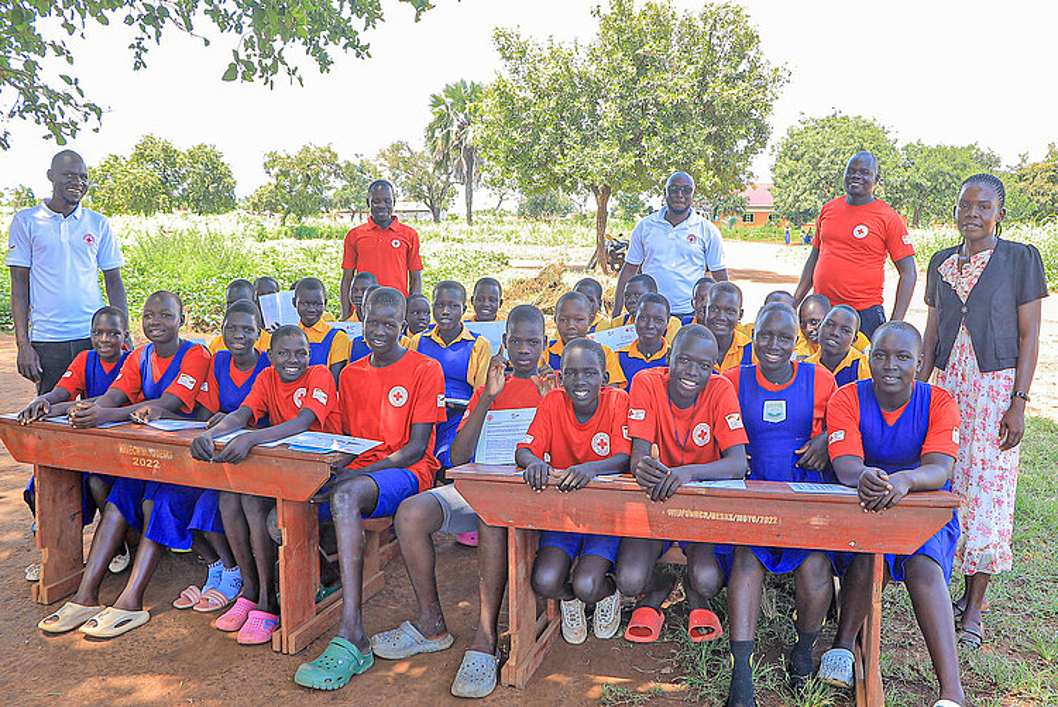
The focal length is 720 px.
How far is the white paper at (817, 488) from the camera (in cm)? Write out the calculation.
Endpoints: (789, 487), (856, 490)
Real size ≈ 24.3 cm
Size in pixels = sqrt((856 - 789)^2 + (490 - 487)^2) = 67 px
Distance = focal length * real size / size in pixels = 720 * 24.3 / 67 = 261.1 cm
